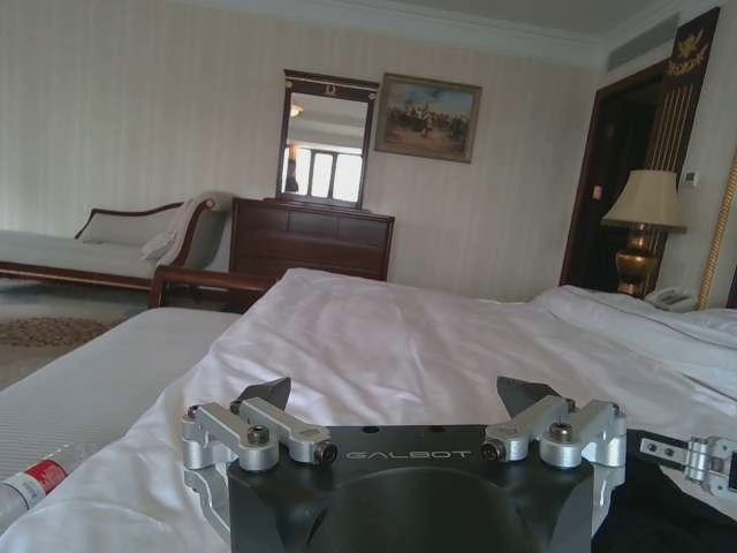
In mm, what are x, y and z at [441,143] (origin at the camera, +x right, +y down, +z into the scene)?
(581, -1137, 3702)

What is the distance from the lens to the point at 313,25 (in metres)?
3.50

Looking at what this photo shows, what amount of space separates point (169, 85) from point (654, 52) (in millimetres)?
3507

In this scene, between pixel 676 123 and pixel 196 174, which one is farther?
pixel 196 174

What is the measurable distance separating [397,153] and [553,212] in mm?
1419

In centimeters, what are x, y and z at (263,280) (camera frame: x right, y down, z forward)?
(-43.1, -1.0, 182.8)

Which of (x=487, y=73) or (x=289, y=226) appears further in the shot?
(x=487, y=73)

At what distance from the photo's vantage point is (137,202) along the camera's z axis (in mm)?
3617

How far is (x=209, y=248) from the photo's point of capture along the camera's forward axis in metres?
3.29

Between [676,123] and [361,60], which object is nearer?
[676,123]

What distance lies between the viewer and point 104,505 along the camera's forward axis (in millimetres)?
384

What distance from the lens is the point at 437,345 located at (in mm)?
1035

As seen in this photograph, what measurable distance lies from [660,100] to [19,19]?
14.938 ft

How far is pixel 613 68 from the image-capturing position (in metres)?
3.50

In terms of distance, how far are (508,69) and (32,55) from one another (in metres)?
3.67

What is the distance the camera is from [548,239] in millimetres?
3894

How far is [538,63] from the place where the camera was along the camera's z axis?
3656 mm

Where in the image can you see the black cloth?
(661,507)
